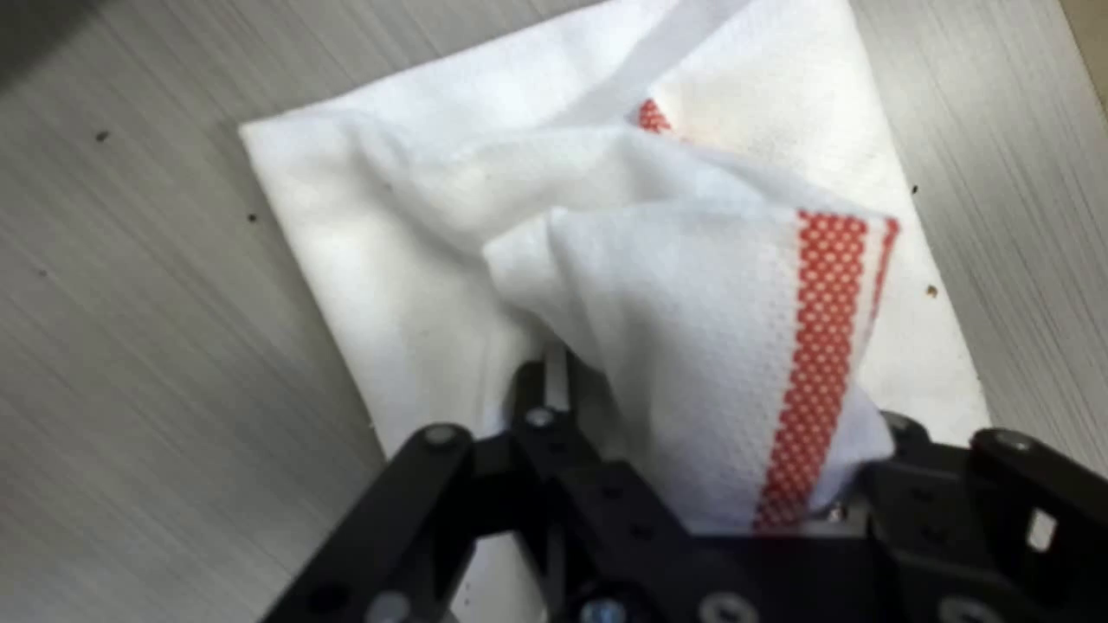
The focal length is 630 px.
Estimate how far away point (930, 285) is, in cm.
16.8
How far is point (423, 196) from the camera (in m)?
0.138
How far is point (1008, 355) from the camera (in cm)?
19.3
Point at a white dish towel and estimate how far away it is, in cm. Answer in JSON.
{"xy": [613, 187], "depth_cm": 12.9}
